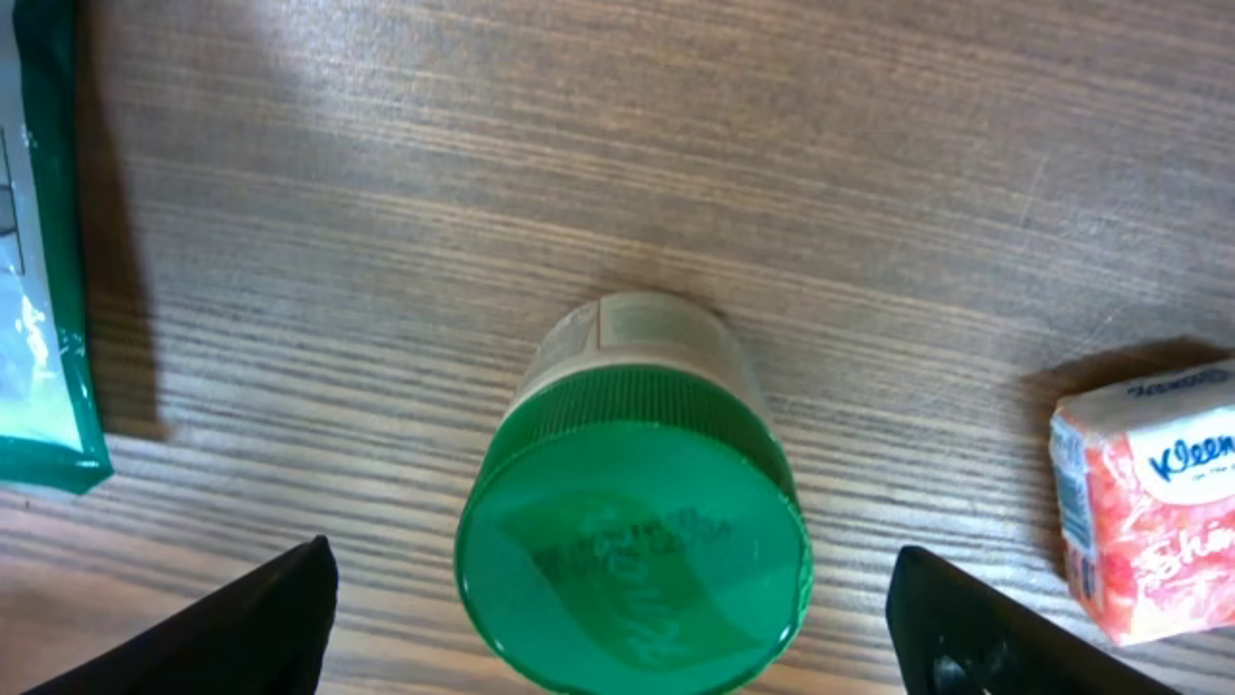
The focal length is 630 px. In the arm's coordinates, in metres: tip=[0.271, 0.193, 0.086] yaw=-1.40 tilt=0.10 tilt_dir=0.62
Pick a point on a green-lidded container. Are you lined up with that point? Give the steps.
Green-lidded container: pixel (637, 568)
Going straight down, the gripper lands at: (614, 521)
Gap right in the image ≈ 0.004 m
Gap up in the image ≈ -0.010 m
Image right, in the arm's axes = (cos(yaw), sin(yaw)) = (cos(-1.40), sin(-1.40)) = (0.170, -0.985)
Image up, in the arm's axes = (-sin(yaw), cos(yaw)) = (0.985, 0.170)
Move = gap right × image right + gap up × image up = 0.004 × (0.170, -0.985) + (-0.010) × (0.985, 0.170) = (-0.009, -0.006) m
New position = tip + move = (0.271, 0.193) + (-0.009, -0.006) = (0.262, 0.187) m
Length of the move = √((-0.009)² + (-0.006)²) = 0.011 m
Lined up (within 0.02 m)? 0.011 < 0.02, so yes
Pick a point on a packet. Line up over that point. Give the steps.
Packet: pixel (1143, 433)
Going straight down, the gripper lands at: (614, 521)
Gap right in the image ≈ 0.134 m
Gap up in the image ≈ -0.010 m, ignoring height (the point only appears above the landing spot because of the viewpoint)
Image right, in the arm's axes = (cos(yaw), sin(yaw)) = (cos(-1.40), sin(-1.40)) = (0.170, -0.985)
Image up, in the arm's axes = (-sin(yaw), cos(yaw)) = (0.985, 0.170)
Move = gap right × image right + gap up × image up = 0.134 × (0.170, -0.985) + (-0.010) × (0.985, 0.170) = (0.013, -0.134) m
New position = tip + move = (0.271, 0.193) + (0.013, -0.134) = (0.284, 0.059) m
Length of the move = √(0.013² + (-0.134)²) = 0.135 m
Lined up before the move (within 0.02 m)? 0.135 ≥ 0.02, so no
